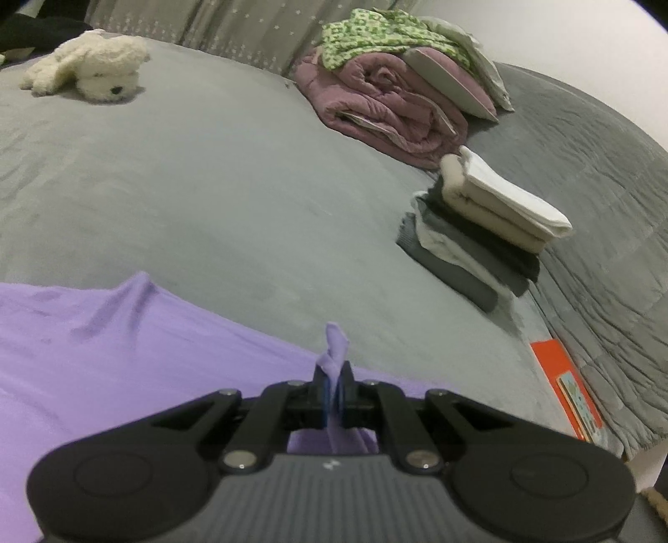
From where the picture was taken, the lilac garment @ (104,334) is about 15.3 cm away.
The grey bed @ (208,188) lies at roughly 32.0 cm from the camera.
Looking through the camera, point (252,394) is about 18.6 cm away.
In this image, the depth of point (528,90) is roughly 82.1 cm.
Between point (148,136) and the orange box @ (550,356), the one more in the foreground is point (148,136).
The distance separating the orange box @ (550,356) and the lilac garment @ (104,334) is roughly 67.9 cm.
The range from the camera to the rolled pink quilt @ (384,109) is 82.4 cm.
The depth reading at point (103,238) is 20.1 cm.
